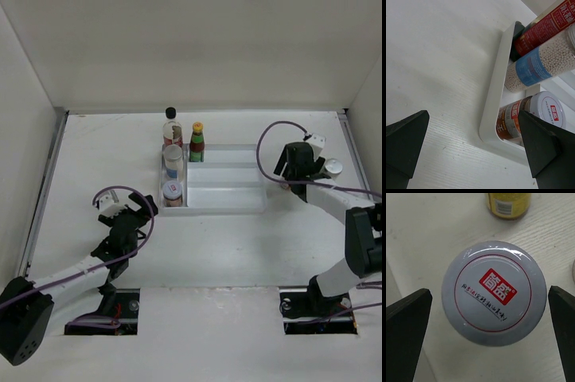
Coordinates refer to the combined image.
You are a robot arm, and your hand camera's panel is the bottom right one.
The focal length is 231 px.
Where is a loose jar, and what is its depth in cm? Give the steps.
Position in the image: (494, 292)
Edge pixels: (494, 241), (494, 346)
Size in pixels = 346 - 241 = 105 px
Physical size ≈ 5.7 cm
Distance = focal length × physical size / size in pixels = 231 × 5.7 / 105 = 12.5 cm
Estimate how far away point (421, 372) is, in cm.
20.9
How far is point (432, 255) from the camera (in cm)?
23.2
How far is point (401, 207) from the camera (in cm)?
23.8
